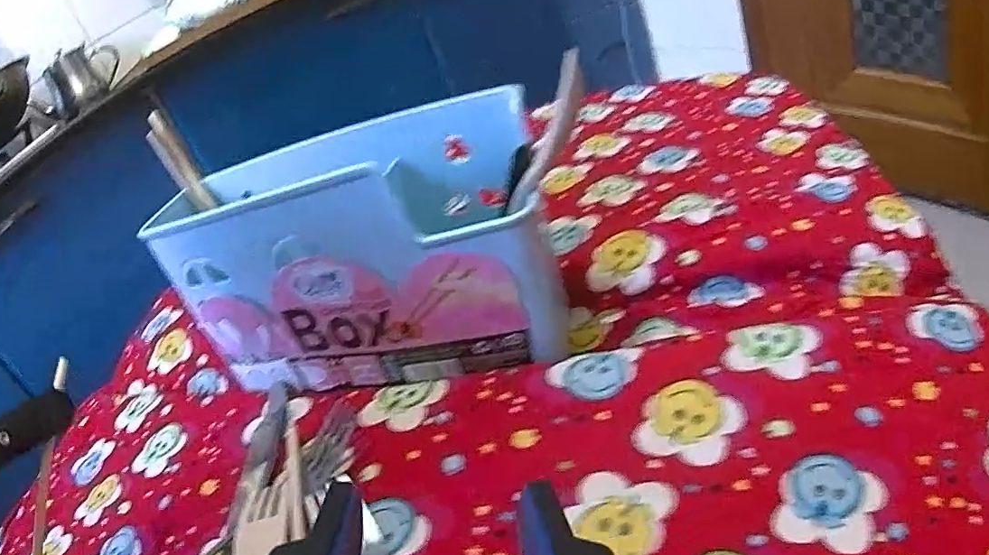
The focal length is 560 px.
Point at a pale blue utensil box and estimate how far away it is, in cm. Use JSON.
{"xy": [362, 254], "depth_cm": 21.9}
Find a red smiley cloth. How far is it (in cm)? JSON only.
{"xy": [788, 424], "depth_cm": 16.6}
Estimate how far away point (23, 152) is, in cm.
52.7
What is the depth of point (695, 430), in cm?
18.2
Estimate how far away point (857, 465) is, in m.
0.143
